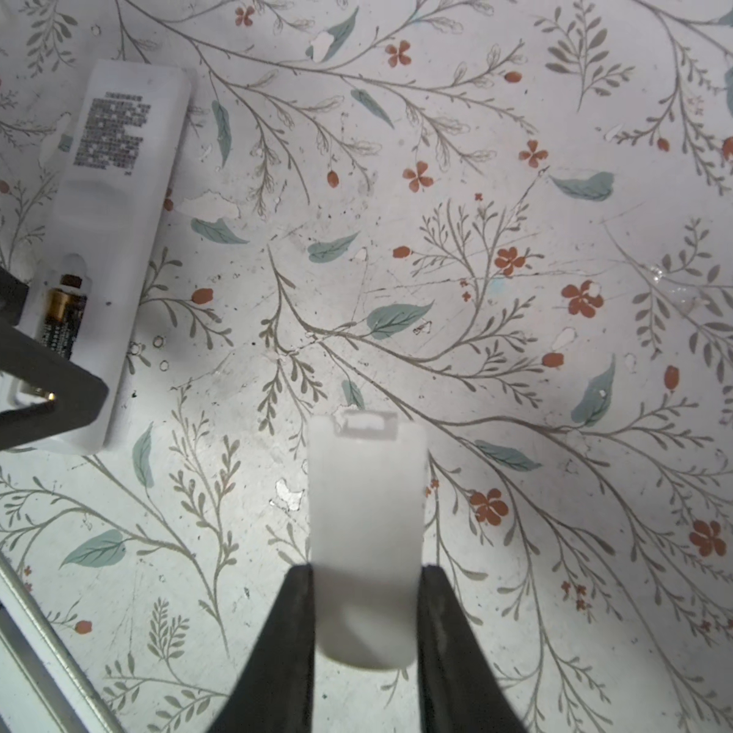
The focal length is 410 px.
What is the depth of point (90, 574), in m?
0.194
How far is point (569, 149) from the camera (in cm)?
19.2
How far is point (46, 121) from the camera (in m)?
0.225
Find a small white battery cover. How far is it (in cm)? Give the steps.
Pixel: (366, 449)
Endpoints: (365, 667), (368, 411)
Size in pixels = sqrt((368 - 365)^2 + (667 - 411)^2) = 256 px
True size: about 5.7 cm
Distance = focal length * true size / size in pixels = 410 * 5.7 / 256 = 9.1 cm
